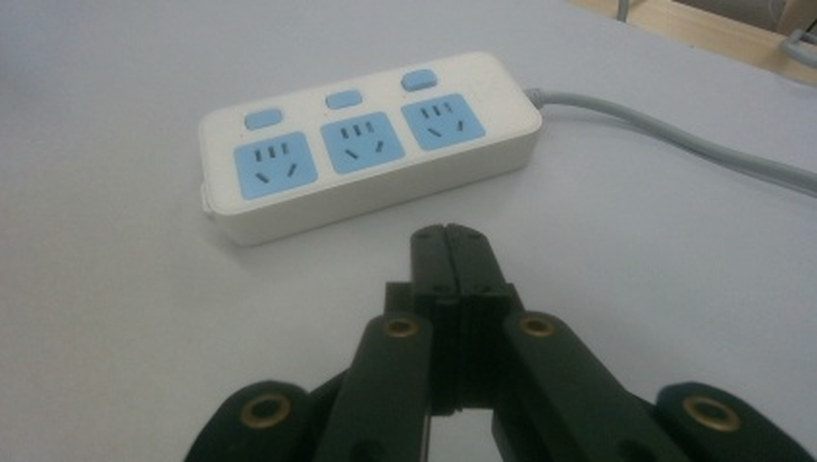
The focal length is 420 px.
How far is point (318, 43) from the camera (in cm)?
29.6
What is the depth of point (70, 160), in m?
0.235
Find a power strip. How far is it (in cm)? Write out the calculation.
Location: (367, 145)
Endpoints: (202, 185), (531, 103)
Size in pixels = sqrt((531 - 202)^2 + (185 - 103)^2) = 339 px
Actual size: about 16.7 cm
Depth = focal length * actual size / size in pixels = 420 * 16.7 / 339 = 20.7 cm
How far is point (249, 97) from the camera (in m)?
0.265
